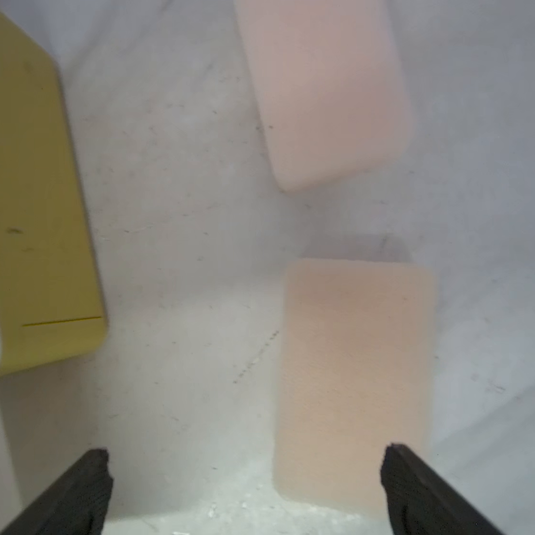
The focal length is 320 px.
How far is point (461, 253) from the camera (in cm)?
16.9
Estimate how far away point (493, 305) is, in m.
0.165
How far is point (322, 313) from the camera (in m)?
0.183
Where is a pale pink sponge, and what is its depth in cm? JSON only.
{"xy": [320, 46], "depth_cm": 16.7}
